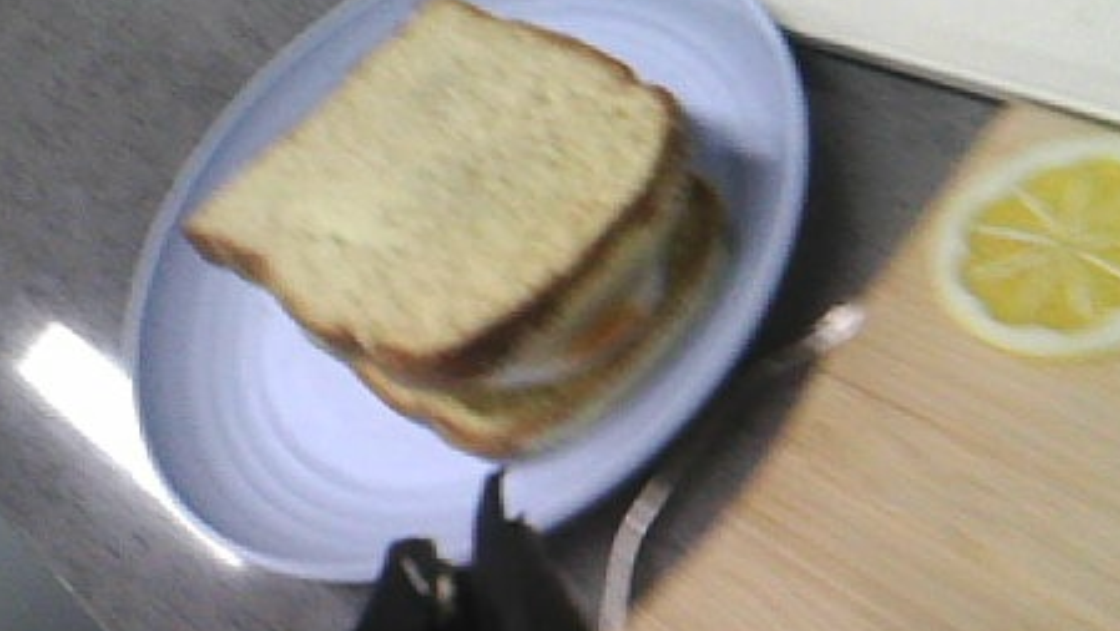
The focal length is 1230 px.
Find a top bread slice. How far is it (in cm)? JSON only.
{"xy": [427, 218], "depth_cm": 33.7}
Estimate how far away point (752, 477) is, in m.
0.30
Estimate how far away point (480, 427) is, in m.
0.33
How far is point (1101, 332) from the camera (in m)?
0.27
